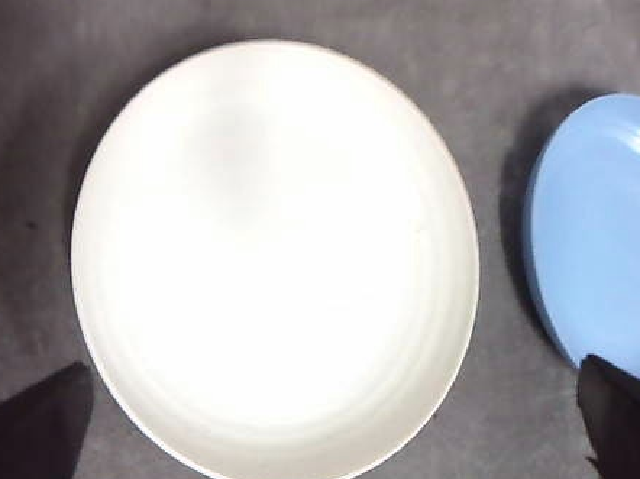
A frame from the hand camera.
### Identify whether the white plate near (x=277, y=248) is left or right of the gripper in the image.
left

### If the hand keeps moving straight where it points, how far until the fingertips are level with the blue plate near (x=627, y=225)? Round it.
~31 centimetres

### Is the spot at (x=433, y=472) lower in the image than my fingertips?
yes

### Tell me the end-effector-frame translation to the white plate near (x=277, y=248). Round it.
3 centimetres to the left, 6 centimetres down and 19 centimetres forward

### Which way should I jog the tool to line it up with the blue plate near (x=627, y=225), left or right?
right

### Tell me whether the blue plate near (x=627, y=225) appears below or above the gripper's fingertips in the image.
above

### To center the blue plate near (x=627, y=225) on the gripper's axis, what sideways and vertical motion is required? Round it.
19 centimetres to the right and 9 centimetres down

